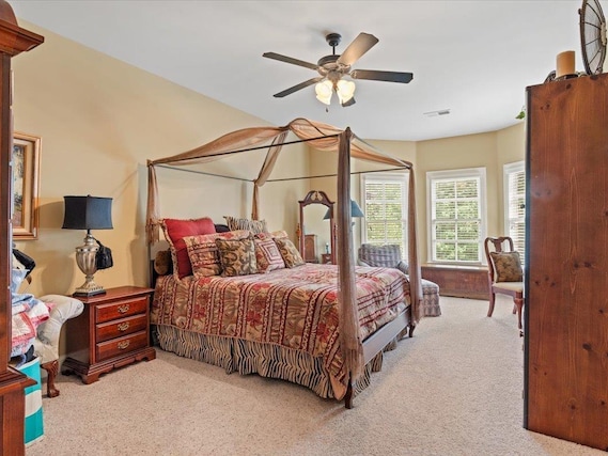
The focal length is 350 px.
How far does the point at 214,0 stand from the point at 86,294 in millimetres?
2417

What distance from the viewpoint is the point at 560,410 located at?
1.87 meters

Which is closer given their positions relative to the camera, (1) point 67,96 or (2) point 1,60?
(2) point 1,60

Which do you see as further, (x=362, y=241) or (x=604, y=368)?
(x=362, y=241)

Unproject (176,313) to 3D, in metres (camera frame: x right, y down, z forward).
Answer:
(-1.15, 0.78, 3.20)

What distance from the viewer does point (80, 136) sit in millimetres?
3123

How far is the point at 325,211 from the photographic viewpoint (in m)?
6.21

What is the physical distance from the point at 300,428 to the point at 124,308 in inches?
71.9

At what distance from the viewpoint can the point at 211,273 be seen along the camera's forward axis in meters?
3.26

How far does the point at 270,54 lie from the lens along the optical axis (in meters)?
2.52

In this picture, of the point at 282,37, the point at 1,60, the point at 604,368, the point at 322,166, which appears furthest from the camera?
the point at 322,166

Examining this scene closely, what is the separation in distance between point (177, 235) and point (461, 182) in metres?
4.79

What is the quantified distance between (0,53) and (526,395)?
2.70 m

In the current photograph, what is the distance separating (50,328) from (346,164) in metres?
2.34

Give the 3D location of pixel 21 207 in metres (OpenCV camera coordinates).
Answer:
(-2.15, -0.15, 2.72)

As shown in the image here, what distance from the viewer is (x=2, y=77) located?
33.8 inches

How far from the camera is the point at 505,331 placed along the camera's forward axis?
3.76 meters

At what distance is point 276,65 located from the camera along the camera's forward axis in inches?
135

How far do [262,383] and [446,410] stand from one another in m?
1.32

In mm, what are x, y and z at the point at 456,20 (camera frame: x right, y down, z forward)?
(1196, -1619, 2665)

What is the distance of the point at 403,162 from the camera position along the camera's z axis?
11.3ft

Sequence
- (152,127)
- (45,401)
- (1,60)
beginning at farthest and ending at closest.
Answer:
(152,127) > (45,401) > (1,60)
